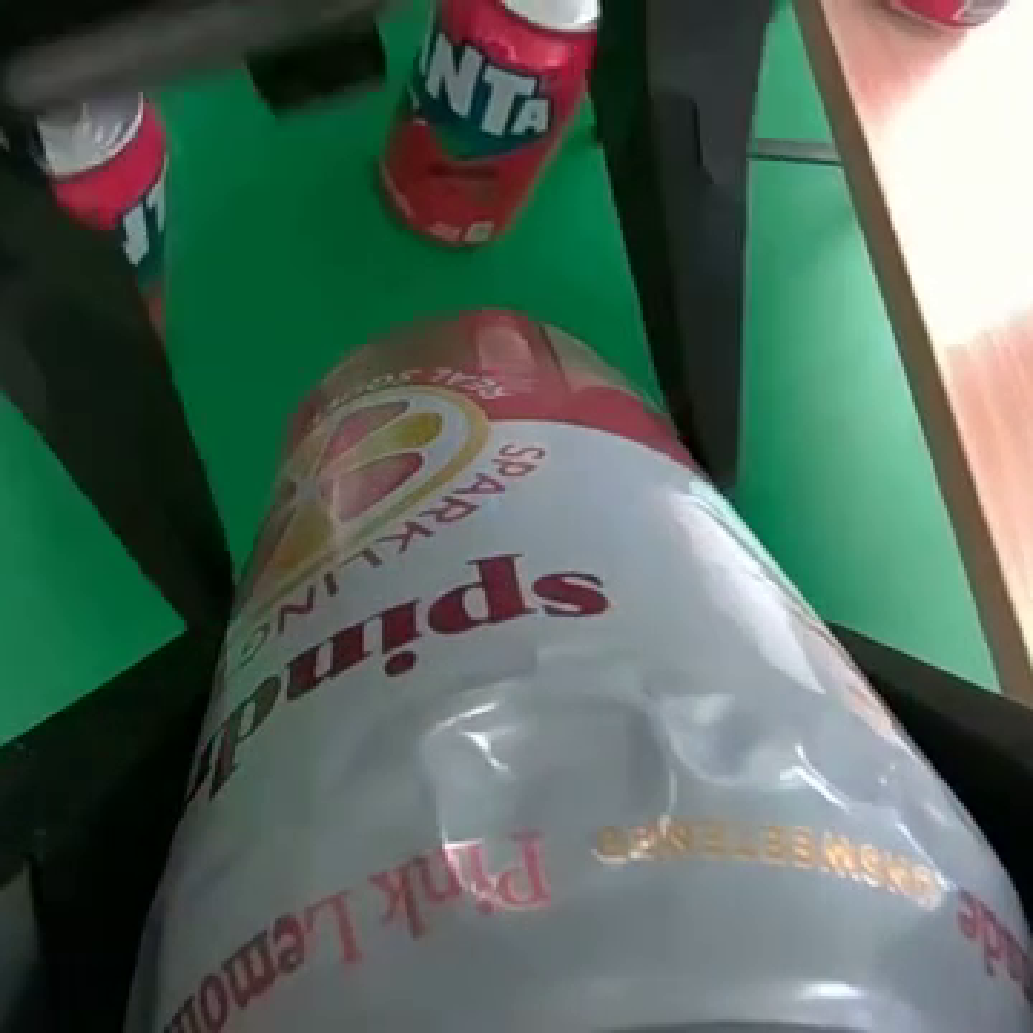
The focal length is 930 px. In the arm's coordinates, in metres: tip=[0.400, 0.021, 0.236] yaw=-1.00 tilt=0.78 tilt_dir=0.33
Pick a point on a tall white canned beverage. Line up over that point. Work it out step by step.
Tall white canned beverage: pixel (578, 813)
Going straight down, the gripper lands at: (541, 666)
Error right in the image ≈ -0.014 m (measured parallel to the ground, though from here the point appears right of the landing spot)
Error up in the image ≈ -0.020 m
Image right, in the arm's axes = (cos(yaw), sin(yaw)) = (cos(-1.00), sin(-1.00)) = (0.540, -0.841)
Image up, in the arm's axes = (-sin(yaw), cos(yaw)) = (0.841, 0.540)
Move = error right · image right + error up · image up = -0.014 · (0.540, -0.841) + (-0.020) · (0.841, 0.540) = (-0.024, 0.001) m
Goal = tip + move = (0.400, 0.021) + (-0.024, 0.001) = (0.376, 0.022) m
Length of the move = √((-0.024)² + 0.001²) = 0.024 m
Lined up before moving (within 0.02 m)? 0.024 ≥ 0.02, so no
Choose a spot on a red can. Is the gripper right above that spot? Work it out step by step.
Red can: pixel (104, 159)
Going straight down, the gripper lands at: (541, 666)
Error right in the image ≈ -0.081 m
Error up in the image ≈ 0.152 m
Image right, in the arm's axes = (cos(yaw), sin(yaw)) = (cos(-1.00), sin(-1.00)) = (0.540, -0.841)
Image up, in the arm's axes = (-sin(yaw), cos(yaw)) = (0.841, 0.540)
Move = error right · image right + error up · image up = -0.081 · (0.540, -0.841) + 0.152 · (0.841, 0.540) = (0.084, 0.150) m
Goal = tip + move = (0.400, 0.021) + (0.084, 0.150) = (0.484, 0.171) m
Length of the move = √(0.084² + 0.150²) = 0.172 m
Lined up (within 0.02 m)? 0.172 ≥ 0.02, so no
